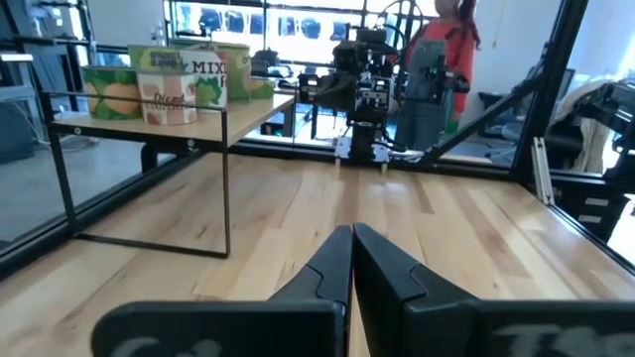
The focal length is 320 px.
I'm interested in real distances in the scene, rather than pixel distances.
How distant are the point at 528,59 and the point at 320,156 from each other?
3.71m

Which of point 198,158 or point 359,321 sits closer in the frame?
point 359,321

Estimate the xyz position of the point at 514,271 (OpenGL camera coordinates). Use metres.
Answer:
(0.247, -0.114, -0.406)

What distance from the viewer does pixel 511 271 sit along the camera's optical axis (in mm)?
406

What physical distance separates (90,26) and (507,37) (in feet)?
15.37

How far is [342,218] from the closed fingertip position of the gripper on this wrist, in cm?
39.8

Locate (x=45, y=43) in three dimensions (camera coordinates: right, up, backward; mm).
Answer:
(-2782, 1403, -3215)

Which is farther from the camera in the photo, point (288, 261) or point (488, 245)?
point (488, 245)

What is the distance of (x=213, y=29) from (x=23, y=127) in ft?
6.86

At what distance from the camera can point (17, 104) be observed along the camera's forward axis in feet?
9.18

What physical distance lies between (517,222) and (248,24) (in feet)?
12.33

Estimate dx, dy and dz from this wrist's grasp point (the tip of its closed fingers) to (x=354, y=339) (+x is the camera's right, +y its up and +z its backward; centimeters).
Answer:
(2.1, -12.6, -18.4)

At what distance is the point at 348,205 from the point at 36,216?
2.27 meters

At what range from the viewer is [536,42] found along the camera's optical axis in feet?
11.04

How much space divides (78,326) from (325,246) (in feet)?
1.01

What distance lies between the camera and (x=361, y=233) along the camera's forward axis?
0.10 m

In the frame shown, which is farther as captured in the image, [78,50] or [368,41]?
[78,50]

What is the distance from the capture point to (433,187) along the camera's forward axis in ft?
2.14

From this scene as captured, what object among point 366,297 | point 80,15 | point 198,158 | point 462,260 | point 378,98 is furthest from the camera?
point 80,15

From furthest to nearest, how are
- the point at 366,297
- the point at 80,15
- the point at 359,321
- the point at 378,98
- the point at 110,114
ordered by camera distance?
the point at 80,15
the point at 378,98
the point at 110,114
the point at 359,321
the point at 366,297

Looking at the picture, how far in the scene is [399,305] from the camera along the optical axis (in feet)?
0.20

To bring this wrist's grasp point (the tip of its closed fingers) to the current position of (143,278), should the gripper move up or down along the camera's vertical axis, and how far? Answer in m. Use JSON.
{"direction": "down", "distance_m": 0.084}

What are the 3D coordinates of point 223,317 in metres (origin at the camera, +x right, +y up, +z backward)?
(-0.011, -0.015, -0.036)

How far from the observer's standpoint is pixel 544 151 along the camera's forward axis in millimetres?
659

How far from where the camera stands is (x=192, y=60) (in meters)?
0.43

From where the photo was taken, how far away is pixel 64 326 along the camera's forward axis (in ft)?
0.92

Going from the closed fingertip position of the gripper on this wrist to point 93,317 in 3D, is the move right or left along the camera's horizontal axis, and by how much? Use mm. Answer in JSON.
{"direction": "left", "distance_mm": 216}
